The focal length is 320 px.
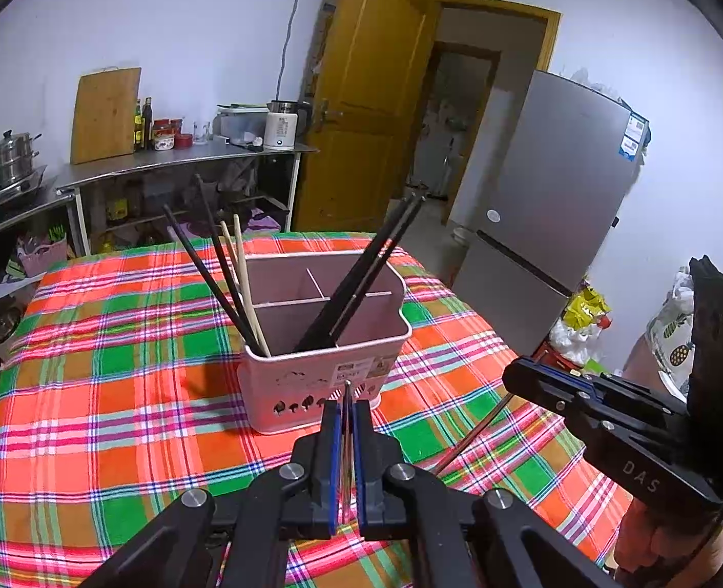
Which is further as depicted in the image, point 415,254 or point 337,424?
point 415,254

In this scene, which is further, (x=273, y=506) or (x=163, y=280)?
(x=163, y=280)

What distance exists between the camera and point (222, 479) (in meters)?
0.23

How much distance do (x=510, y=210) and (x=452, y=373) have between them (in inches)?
38.78

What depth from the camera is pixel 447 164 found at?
3785 millimetres

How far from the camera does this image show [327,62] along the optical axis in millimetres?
1279

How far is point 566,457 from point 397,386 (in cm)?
26.3

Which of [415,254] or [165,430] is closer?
[165,430]

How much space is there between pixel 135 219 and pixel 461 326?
1.51 meters

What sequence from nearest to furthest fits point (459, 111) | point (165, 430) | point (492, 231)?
point (165, 430)
point (492, 231)
point (459, 111)

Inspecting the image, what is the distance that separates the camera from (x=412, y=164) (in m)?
3.51

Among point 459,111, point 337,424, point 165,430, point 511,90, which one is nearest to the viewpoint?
point 337,424

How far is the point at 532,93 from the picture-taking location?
0.91m

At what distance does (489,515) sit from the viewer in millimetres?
56

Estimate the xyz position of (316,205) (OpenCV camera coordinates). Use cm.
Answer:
(-25.5, -51.9, 178.4)

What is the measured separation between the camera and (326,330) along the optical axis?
0.869 ft

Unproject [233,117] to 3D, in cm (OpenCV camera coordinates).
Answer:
(-61.6, -89.4, 129.6)

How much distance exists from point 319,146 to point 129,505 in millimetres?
1702

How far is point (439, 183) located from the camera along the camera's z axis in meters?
3.85

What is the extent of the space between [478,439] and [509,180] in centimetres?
110.0

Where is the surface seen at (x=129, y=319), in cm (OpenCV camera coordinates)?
(-30.5, 2.5, 33.3)

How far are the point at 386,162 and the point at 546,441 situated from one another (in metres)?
2.01

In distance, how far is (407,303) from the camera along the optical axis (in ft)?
1.67
